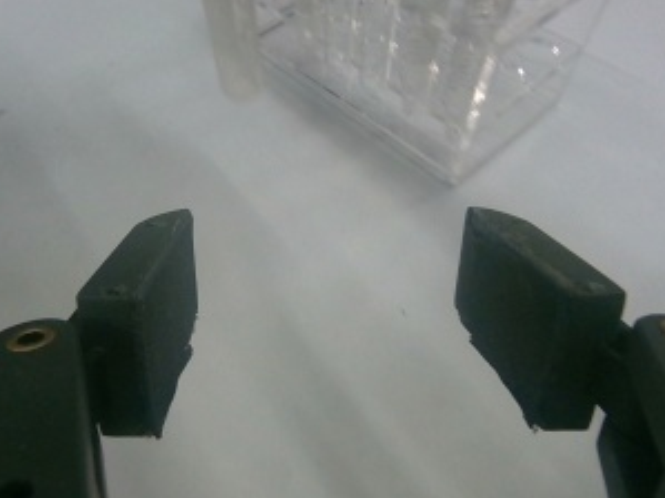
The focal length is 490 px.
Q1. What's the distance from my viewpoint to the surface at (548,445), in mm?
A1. Depth: 162 mm.

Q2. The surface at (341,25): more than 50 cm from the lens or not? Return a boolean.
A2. False

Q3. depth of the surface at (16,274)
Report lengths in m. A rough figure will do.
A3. Depth: 0.19 m.

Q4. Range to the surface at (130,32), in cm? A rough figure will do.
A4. About 28 cm.

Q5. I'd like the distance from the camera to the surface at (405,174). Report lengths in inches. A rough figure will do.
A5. Maybe 9 in.

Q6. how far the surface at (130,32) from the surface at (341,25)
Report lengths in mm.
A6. Close to 144 mm.

